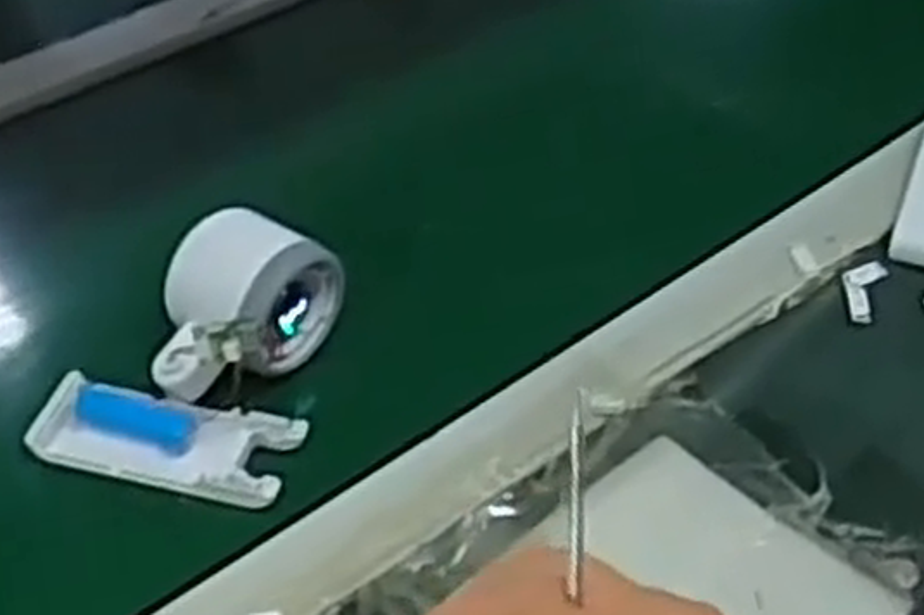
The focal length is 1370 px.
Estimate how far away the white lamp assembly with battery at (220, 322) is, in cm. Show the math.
Opposite edges: (271, 217), (136, 484)
Real size: about 12.2 cm
Size in the image = sqrt((271 - 136)^2 + (484 - 217)^2) = 299 px
Distance from the camera = focal length * real size / size in the image = 1370 * 12.2 / 299 = 55.9 cm
